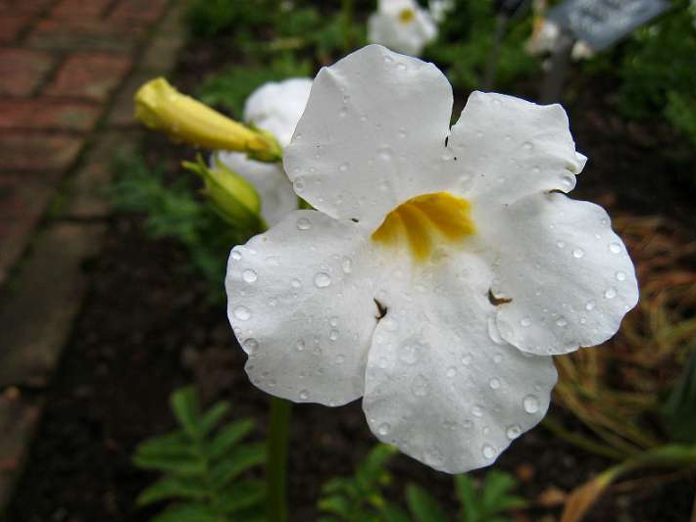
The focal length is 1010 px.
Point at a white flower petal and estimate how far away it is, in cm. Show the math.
Pixel: (451, 372)
Edge pixels: (425, 270), (474, 468)
Apparent span = sqrt((474 - 425)^2 + (468 - 270)^2) = 204 px
True span ≈ 3.2 cm
Distance = focal length * true span / apparent span = 1010 * 3.2 / 204 = 15.8 cm
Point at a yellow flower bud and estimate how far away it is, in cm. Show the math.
Pixel: (199, 123)
Edge pixels: (136, 96), (281, 157)
Apparent span = sqrt((281 - 136)^2 + (157 - 96)^2) = 157 px
True span ≈ 3.0 cm
Distance = focal length * true span / apparent span = 1010 * 3.0 / 157 = 19.3 cm
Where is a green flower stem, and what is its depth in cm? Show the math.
Pixel: (277, 459)
Edge pixels: (275, 521), (278, 398)
Apparent span = sqrt((278 - 275)^2 + (521 - 398)^2) = 123 px
True span ≈ 2.6 cm
Distance = focal length * true span / apparent span = 1010 * 2.6 / 123 = 21.3 cm
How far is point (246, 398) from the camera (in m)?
0.313
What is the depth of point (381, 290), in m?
0.164
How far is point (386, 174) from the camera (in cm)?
15.8
